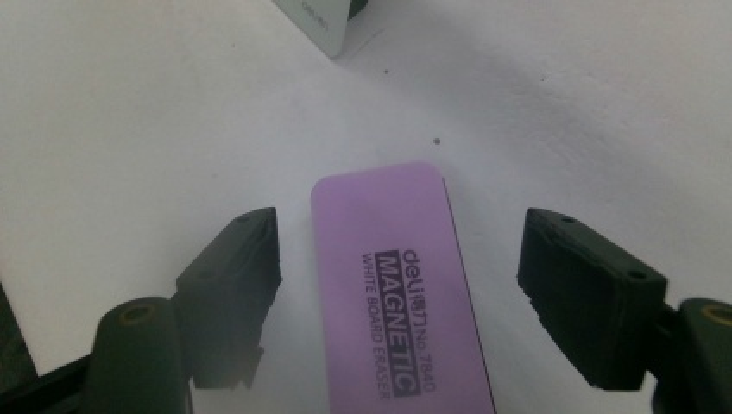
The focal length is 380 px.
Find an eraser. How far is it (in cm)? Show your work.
Location: (403, 340)
Edge pixels: (322, 299), (466, 286)
Size in the image = √((466 - 322)² + (299 - 286)²) = 145 px
Physical size ≈ 4.9 cm
Depth = focal length · physical size / size in the image = 380 · 4.9 / 145 = 12.8 cm
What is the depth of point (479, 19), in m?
0.20
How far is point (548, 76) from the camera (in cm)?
18.2
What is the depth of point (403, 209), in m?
0.14
